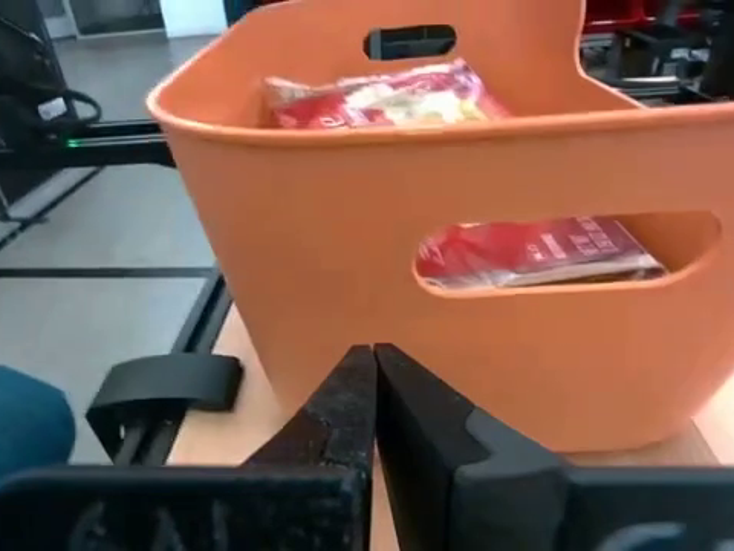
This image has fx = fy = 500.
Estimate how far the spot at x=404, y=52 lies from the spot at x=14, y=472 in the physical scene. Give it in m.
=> 0.460 m.
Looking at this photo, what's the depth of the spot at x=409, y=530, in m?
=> 0.079 m.
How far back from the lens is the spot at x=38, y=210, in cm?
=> 231.9 cm.
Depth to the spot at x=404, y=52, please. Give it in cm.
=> 32.9 cm.
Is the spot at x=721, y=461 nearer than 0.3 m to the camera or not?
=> Yes.
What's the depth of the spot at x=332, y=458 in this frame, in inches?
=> 2.3 in.
